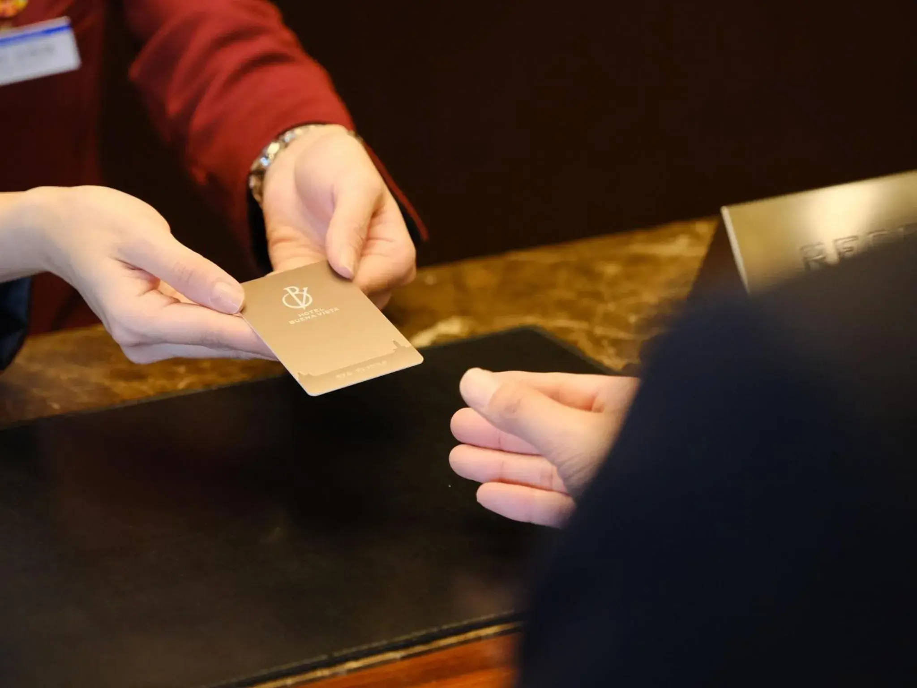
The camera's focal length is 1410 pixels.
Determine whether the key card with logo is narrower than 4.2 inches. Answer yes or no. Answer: Yes.
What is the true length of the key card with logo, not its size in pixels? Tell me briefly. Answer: close to 3.4 inches
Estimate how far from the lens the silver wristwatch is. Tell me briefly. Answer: Maybe 30.5 inches.
